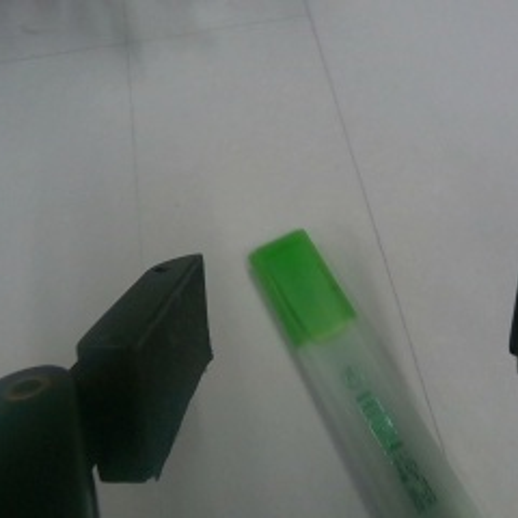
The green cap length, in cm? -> approximately 3.8 cm
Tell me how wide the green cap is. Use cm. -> approximately 2.1 cm
